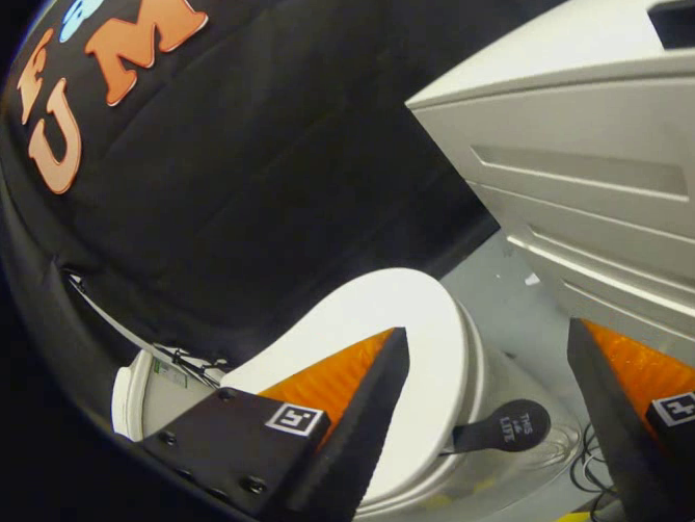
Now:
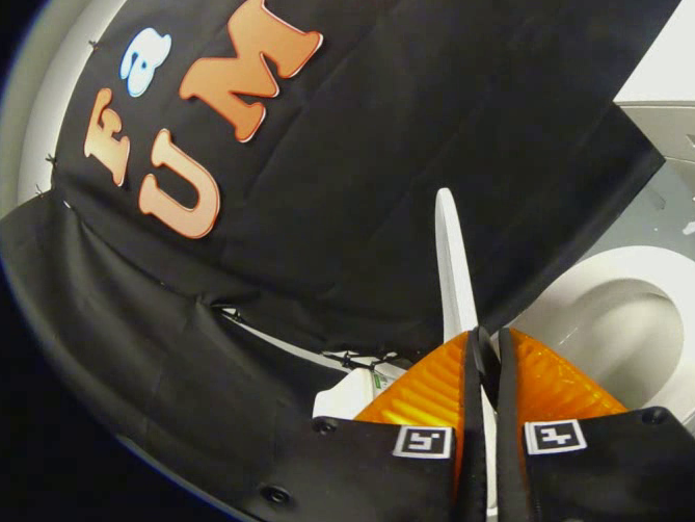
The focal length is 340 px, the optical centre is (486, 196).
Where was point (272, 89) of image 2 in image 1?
[149, 60]
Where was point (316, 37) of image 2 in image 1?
[201, 18]
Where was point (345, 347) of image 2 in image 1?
[175, 343]
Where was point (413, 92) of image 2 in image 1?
[268, 88]
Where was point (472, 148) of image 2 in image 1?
[310, 157]
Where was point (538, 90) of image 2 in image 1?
[394, 109]
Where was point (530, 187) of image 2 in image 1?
[365, 209]
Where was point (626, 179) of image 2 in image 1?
[481, 219]
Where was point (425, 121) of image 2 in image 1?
[271, 120]
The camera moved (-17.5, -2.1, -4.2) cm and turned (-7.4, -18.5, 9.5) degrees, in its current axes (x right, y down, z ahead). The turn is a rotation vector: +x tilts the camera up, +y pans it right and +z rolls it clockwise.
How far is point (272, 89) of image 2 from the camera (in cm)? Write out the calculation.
In image 1: (149, 60)
Lens distortion: too large to triangulate
Estimated depth ~ 72.2 cm
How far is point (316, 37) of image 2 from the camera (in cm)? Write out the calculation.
In image 1: (201, 18)
Lens distortion: too large to triangulate
Estimated depth ~ 71.9 cm
